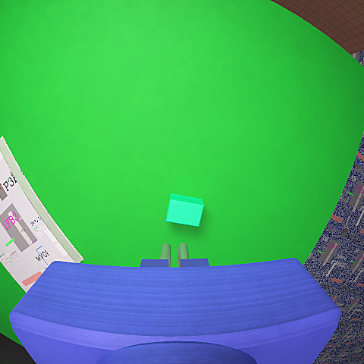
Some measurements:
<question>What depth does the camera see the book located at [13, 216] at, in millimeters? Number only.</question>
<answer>237</answer>
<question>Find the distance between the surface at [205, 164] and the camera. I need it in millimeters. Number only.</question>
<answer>251</answer>
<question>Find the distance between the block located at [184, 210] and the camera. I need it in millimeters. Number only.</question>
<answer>236</answer>
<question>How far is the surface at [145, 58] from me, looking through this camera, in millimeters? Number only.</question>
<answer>219</answer>
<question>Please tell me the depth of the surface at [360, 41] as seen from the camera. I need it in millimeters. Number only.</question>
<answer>246</answer>
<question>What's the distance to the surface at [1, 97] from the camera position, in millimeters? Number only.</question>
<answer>217</answer>
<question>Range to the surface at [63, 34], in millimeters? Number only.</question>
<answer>204</answer>
